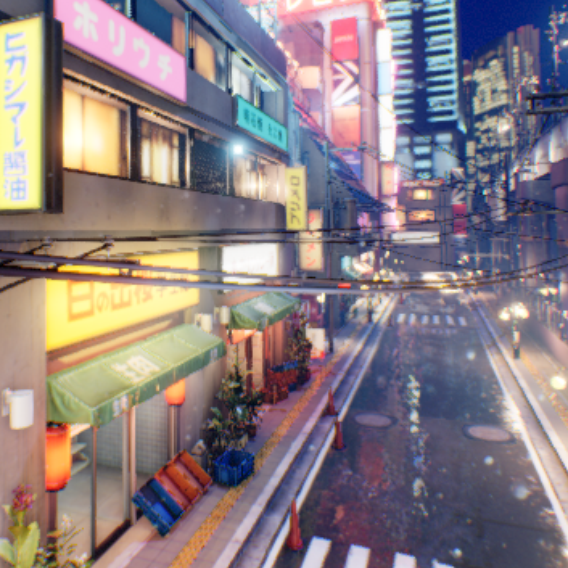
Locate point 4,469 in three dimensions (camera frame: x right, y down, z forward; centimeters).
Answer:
(-374, 242, 685)

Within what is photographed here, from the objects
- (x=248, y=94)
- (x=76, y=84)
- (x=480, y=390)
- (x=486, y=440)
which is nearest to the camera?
(x=76, y=84)

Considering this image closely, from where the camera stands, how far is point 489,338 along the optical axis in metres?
30.0

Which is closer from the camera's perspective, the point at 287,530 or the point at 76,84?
the point at 76,84

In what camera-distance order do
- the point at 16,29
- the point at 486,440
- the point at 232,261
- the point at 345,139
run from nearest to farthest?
1. the point at 16,29
2. the point at 232,261
3. the point at 486,440
4. the point at 345,139

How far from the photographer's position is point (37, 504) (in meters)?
7.54

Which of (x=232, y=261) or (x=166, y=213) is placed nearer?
(x=166, y=213)

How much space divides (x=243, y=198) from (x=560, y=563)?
11.0m

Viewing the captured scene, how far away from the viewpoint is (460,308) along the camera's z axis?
41108mm

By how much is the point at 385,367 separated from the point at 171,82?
1671 centimetres

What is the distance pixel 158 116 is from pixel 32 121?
4.99m

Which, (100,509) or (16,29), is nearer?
(16,29)

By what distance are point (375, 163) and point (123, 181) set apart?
4618 cm

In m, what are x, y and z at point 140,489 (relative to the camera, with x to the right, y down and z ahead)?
(-2.95, 4.06, 10.80)

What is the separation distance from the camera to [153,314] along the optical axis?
1078cm

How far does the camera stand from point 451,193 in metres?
74.7

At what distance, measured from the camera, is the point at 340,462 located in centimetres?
1435

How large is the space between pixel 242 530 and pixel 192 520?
1042 millimetres

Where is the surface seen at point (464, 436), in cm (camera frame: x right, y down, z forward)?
(499, 418, 1634)

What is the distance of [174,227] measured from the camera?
11.3 meters

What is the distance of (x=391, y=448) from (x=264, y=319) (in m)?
4.82

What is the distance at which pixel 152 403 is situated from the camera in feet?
41.4

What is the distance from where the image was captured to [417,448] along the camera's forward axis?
50.6 feet
